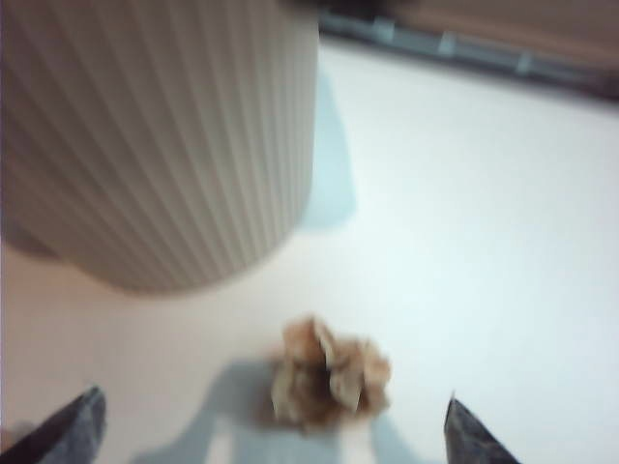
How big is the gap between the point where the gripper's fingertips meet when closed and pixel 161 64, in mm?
107

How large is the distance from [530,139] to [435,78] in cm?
10.4

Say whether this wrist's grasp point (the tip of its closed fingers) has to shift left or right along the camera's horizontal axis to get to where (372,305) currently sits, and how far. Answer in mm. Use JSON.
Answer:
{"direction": "right", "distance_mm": 46}

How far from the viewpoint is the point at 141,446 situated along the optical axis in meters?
0.24

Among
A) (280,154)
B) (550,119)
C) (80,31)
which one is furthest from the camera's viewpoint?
(550,119)

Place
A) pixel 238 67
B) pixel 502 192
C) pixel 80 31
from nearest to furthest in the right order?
pixel 80 31
pixel 238 67
pixel 502 192

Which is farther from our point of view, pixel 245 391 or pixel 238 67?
pixel 245 391

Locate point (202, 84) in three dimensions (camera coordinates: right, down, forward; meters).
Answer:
(-0.039, -0.051, 0.154)

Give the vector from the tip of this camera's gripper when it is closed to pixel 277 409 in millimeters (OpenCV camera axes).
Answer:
(-11, 55, 131)

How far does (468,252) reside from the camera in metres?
0.30

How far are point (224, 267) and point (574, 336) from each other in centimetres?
21.3

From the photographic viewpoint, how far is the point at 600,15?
1.327ft

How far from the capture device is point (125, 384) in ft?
0.84

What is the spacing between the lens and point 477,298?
0.28 metres

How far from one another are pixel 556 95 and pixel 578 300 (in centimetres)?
20.2

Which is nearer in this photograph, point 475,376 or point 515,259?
point 475,376

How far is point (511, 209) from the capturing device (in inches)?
12.50

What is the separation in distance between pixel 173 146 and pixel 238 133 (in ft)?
0.09

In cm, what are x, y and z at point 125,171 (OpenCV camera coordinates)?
(-7.4, -2.3, 17.2)

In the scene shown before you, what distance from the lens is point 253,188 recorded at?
225 mm

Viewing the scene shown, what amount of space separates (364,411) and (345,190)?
16.4 centimetres

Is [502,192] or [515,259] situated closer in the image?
[515,259]

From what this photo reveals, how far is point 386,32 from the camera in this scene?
0.45 meters

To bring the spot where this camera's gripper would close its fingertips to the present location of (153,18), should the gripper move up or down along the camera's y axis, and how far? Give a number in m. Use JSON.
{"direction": "up", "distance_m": 0.097}

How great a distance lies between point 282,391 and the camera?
230mm

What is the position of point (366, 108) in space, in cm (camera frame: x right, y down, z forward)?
(4.5, -10.7, 38.6)

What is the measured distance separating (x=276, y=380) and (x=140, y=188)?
121 millimetres
